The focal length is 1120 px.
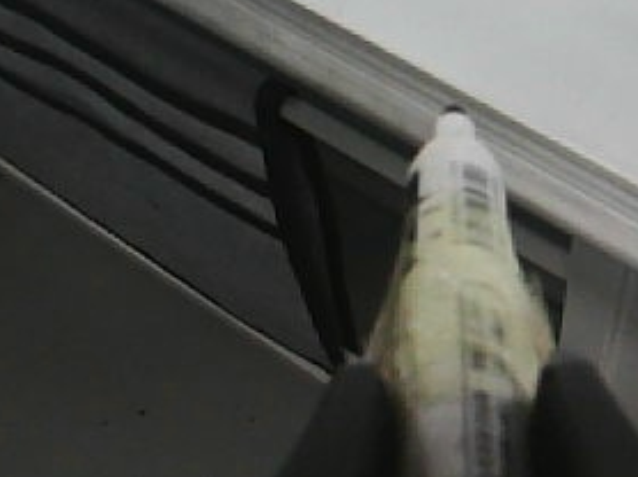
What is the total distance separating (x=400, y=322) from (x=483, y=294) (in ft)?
0.033

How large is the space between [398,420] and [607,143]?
0.183 m

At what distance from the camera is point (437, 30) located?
289 millimetres

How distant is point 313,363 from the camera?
69.3 centimetres

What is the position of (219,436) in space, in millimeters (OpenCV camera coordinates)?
(-96, 195, 1162)

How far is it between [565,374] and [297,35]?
0.219 meters

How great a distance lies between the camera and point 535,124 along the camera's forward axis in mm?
281

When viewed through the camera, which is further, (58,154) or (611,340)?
(58,154)

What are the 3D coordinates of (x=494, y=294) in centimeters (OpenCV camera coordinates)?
(2.0, 0.7, 12.8)

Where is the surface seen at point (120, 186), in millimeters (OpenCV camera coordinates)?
(-109, -29, 644)

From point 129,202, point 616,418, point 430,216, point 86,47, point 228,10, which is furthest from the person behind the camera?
point 129,202

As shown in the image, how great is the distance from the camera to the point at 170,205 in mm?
607

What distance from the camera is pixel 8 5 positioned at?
535 mm

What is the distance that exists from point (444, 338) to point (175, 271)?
61.0 cm

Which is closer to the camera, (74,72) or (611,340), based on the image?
(611,340)

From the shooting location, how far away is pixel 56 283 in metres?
1.272

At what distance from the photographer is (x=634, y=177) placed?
0.269 m

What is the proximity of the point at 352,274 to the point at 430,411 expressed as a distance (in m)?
0.468

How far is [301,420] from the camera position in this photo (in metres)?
1.155

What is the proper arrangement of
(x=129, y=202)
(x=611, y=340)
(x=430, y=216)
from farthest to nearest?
(x=129, y=202)
(x=611, y=340)
(x=430, y=216)

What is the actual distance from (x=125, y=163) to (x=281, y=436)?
0.602 metres

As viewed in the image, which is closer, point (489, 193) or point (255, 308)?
point (489, 193)

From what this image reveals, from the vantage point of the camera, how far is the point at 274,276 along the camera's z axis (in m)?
0.589
